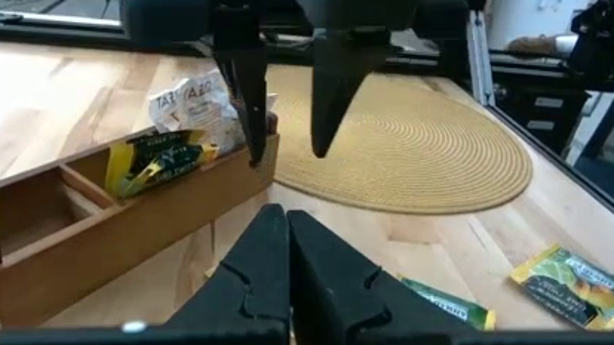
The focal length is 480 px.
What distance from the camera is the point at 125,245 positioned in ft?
0.89

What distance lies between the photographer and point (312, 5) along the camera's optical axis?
18.0 centimetres

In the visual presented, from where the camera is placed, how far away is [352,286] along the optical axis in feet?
0.23

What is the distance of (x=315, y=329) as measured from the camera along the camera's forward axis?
0.08 metres

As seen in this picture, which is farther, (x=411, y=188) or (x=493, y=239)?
(x=411, y=188)

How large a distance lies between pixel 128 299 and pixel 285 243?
0.675 ft

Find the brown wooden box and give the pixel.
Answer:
(97,222)

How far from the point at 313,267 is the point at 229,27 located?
181 millimetres

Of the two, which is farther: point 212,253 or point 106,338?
point 212,253

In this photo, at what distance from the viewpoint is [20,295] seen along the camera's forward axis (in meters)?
0.22

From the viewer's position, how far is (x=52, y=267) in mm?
235

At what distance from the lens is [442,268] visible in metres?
0.34

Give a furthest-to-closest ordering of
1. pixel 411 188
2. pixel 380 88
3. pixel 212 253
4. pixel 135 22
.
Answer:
1. pixel 380 88
2. pixel 411 188
3. pixel 212 253
4. pixel 135 22

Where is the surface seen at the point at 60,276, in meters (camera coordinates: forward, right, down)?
(0.240, -0.129, 0.055)

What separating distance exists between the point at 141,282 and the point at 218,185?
84 millimetres

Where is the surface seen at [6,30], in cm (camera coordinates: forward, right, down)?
(59.4, -40.7, -19.3)

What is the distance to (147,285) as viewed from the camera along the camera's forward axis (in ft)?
0.89

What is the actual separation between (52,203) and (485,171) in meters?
0.38
